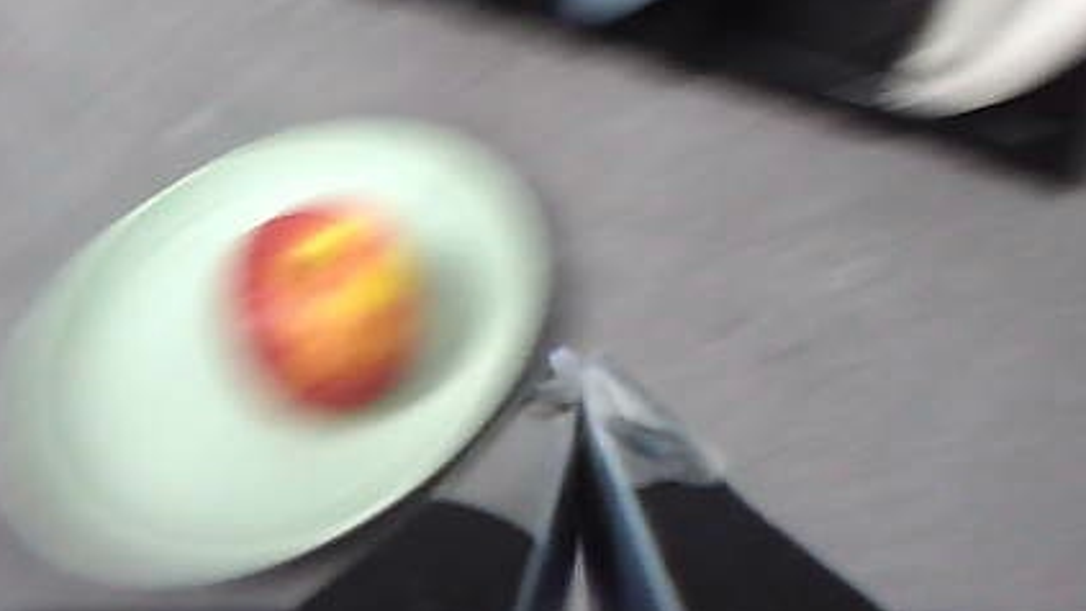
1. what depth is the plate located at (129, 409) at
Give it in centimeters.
About 45.9 centimeters from the camera.
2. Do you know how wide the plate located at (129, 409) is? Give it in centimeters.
About 23.9 centimeters, judging by the image.
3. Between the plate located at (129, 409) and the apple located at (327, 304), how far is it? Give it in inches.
About 4.7 inches, straight-line.
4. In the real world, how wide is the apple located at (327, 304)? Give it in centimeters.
I'd put it at 6.7 centimeters.
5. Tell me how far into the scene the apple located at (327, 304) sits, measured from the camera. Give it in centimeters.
It's 39.9 centimeters away.
